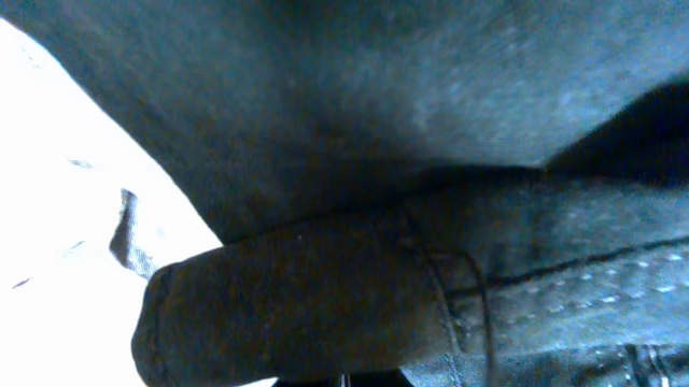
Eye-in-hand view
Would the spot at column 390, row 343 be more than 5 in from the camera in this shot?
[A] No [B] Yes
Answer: [A] No
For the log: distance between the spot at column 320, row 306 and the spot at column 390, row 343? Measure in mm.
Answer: 17 mm
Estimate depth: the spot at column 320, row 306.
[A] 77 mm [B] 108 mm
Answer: [A] 77 mm
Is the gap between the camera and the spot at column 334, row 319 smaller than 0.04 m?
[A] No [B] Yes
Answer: [A] No
